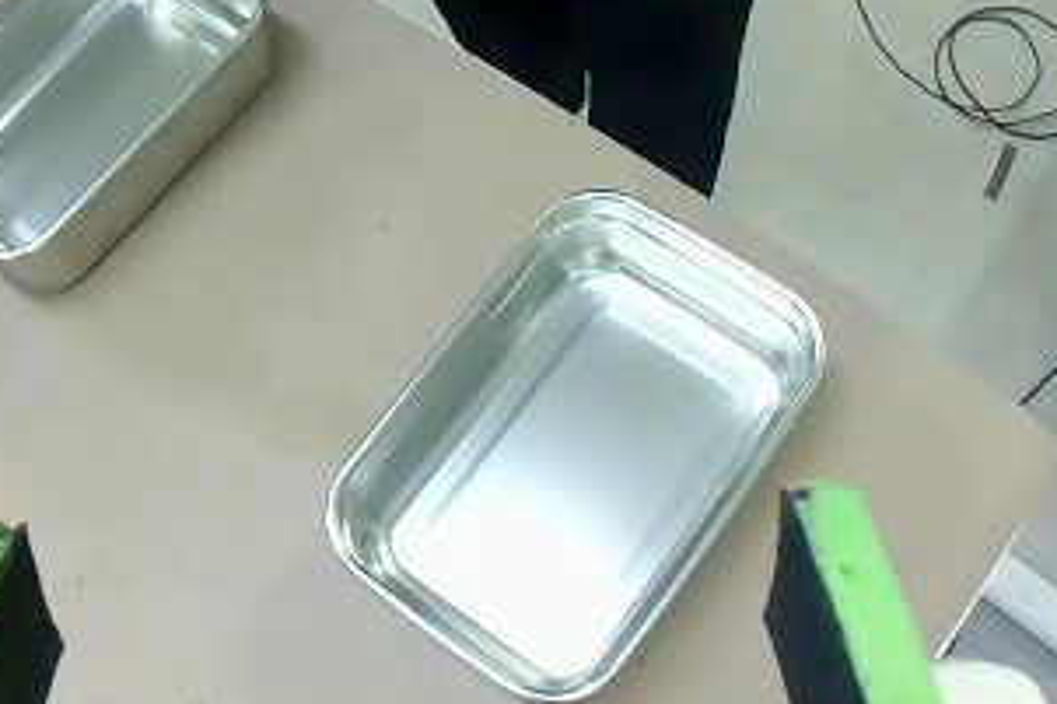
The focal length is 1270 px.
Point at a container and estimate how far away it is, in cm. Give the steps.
Location: (565, 457)
Opposite edges: (434, 632), (719, 251)
Size in pixels = sqrt((719 - 434)^2 + (632 - 251)^2) = 476 px
Physical size: about 18.4 cm
Distance from the camera = focal length * physical size / size in pixels = 1270 * 18.4 / 476 = 49.1 cm
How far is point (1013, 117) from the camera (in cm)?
146.1
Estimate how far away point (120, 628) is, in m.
0.50
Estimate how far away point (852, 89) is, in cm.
153.0
